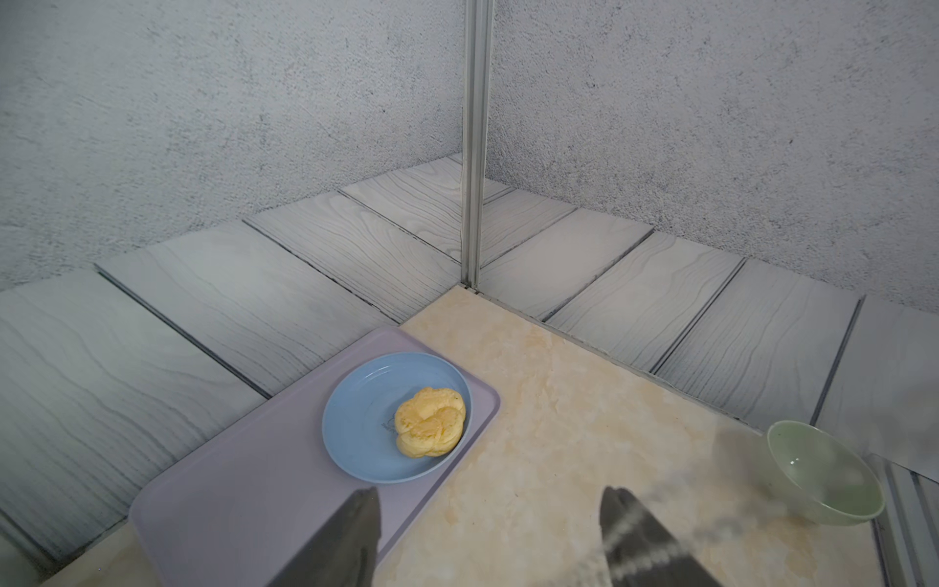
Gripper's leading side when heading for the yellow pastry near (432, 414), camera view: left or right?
Left.

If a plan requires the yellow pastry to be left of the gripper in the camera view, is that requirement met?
Yes.

